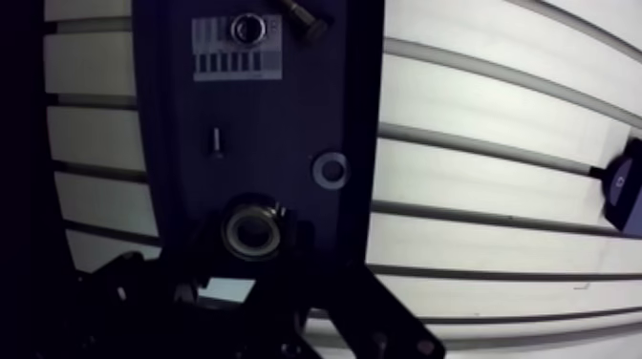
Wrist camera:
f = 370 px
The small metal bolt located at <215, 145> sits eight inches from the camera.
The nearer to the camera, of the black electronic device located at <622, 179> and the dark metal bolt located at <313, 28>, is the dark metal bolt.
